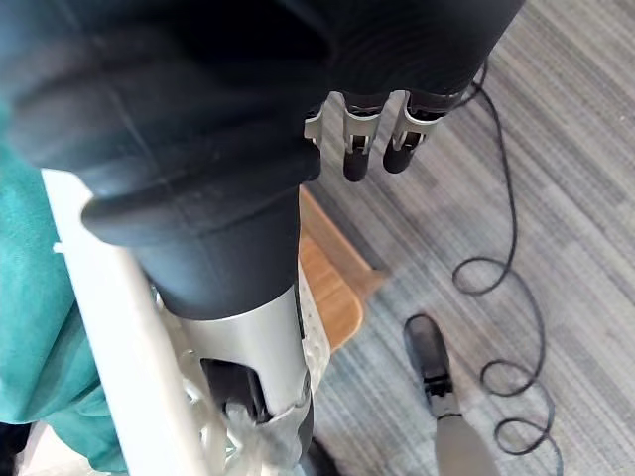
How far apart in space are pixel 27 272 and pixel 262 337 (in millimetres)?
110

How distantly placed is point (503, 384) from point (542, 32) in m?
0.633

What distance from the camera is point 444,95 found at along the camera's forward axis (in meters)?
0.099

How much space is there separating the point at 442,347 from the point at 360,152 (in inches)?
19.96

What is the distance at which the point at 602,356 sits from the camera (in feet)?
1.624

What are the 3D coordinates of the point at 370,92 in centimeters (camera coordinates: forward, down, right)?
(8.2, -4.2, 1.6)

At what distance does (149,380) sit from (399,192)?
0.576m

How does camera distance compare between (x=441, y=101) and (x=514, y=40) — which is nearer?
(x=441, y=101)

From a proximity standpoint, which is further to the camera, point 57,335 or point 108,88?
point 57,335

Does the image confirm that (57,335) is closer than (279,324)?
No

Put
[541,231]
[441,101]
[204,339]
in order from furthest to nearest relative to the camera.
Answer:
1. [541,231]
2. [441,101]
3. [204,339]

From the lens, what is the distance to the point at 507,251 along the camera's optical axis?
532 millimetres

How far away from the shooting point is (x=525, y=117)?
530mm

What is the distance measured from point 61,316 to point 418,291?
545 millimetres

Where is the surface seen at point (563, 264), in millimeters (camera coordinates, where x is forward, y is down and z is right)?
(511, 27, 432)

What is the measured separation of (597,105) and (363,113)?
62.3cm

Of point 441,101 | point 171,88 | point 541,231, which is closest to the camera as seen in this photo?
point 171,88

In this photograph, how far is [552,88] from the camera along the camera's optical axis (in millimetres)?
521

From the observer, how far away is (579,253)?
0.505 m

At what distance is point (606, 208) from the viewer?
0.496m

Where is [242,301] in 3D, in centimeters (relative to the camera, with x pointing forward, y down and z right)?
(6.1, 1.1, -1.4)

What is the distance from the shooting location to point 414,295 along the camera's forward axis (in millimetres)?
571

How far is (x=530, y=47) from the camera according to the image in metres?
0.532
